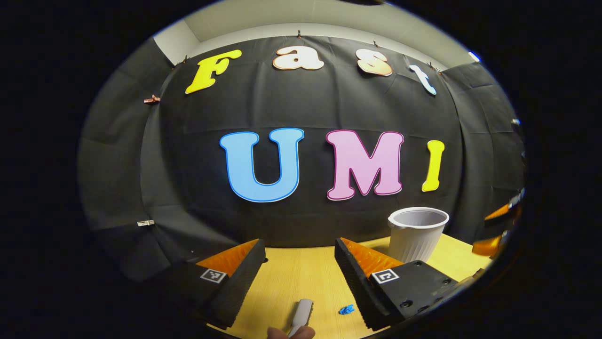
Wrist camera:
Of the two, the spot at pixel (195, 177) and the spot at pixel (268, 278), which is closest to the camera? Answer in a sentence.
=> The closer one is the spot at pixel (268, 278).
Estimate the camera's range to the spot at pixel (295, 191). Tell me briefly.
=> 62.3 centimeters.
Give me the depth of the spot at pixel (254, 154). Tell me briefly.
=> Depth: 58.7 centimeters.
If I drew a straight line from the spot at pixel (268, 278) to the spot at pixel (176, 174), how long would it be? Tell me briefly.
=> 69.6 centimeters or so.
